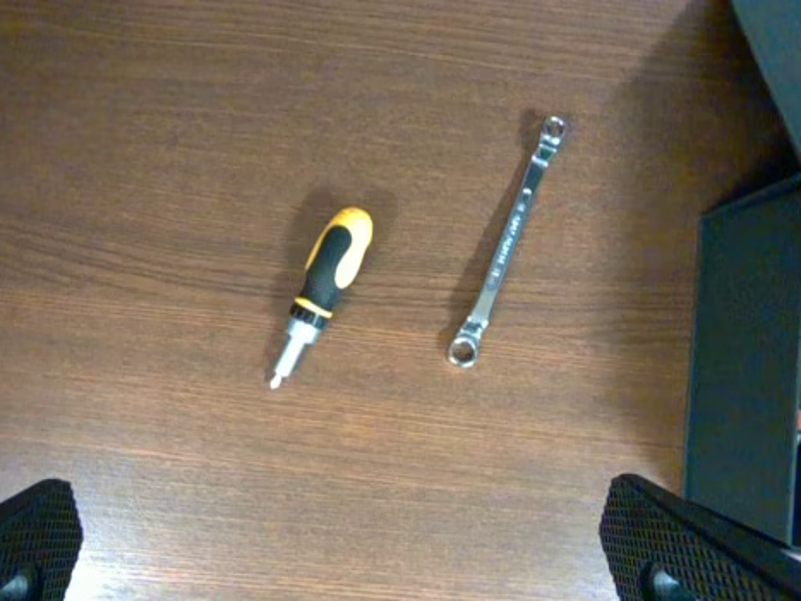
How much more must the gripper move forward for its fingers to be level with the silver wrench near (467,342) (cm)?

23.5 centimetres.

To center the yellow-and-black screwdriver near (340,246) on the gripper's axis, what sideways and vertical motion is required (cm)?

Left 0.2 centimetres, then down 3.8 centimetres.

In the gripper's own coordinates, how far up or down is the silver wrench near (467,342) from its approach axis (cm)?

Down 10.0 centimetres.

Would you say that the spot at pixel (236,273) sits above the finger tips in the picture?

Yes.

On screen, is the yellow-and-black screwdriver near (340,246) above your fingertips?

Yes.

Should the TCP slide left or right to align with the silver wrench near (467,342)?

Right.

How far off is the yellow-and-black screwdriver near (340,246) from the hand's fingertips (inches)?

9.5 inches.

